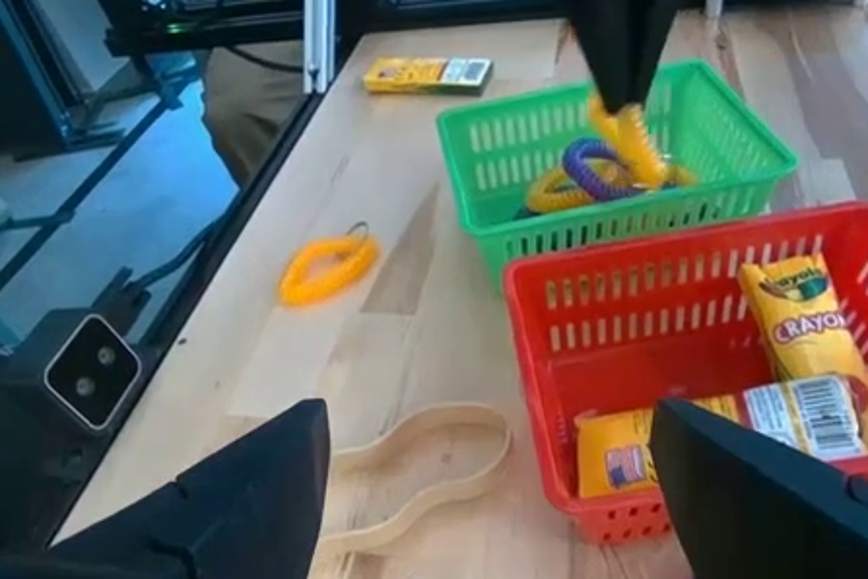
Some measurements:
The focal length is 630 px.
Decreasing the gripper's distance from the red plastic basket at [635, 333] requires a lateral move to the right.
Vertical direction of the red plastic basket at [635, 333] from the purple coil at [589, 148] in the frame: down
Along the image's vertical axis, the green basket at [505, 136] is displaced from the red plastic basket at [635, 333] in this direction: up.
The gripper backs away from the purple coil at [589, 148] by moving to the left.
